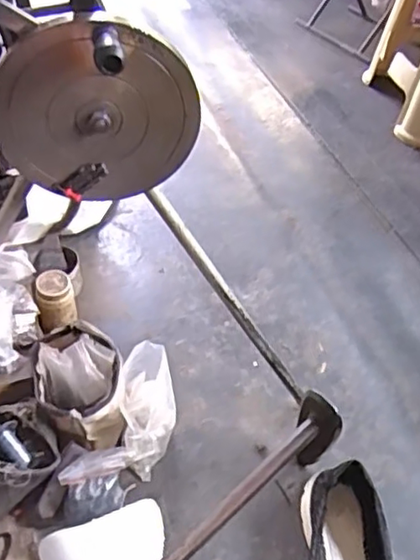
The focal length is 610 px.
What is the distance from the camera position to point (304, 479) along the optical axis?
0.736m

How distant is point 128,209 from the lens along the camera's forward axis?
992 millimetres

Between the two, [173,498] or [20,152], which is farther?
[173,498]

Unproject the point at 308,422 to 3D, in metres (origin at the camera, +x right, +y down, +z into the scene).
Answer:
(0.105, 0.149, 0.660)

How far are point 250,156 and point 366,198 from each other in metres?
0.234

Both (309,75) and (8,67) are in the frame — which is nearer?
(8,67)

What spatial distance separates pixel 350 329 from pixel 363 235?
198mm

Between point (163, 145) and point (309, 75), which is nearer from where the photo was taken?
point (163, 145)

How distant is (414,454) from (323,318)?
22.0 centimetres

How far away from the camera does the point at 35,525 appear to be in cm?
68.2

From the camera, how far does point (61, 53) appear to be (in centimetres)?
44.1

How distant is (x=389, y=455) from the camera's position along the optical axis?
77.2 centimetres

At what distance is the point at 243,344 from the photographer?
854mm

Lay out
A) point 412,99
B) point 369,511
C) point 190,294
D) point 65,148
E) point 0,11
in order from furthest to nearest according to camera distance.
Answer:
point 412,99 > point 190,294 > point 369,511 > point 65,148 > point 0,11

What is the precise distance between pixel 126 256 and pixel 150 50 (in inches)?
19.99

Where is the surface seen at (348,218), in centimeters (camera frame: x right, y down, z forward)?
(23.8, -10.7, 103.9)

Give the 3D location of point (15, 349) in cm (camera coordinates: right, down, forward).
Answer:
(-22.7, 7.9, 73.2)

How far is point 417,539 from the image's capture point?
0.708 metres

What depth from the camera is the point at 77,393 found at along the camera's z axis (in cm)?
70.4

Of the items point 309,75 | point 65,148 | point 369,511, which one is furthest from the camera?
point 309,75

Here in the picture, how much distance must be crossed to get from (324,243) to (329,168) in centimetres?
19.5

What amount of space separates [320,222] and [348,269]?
10.6cm

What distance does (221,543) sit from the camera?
69.1cm
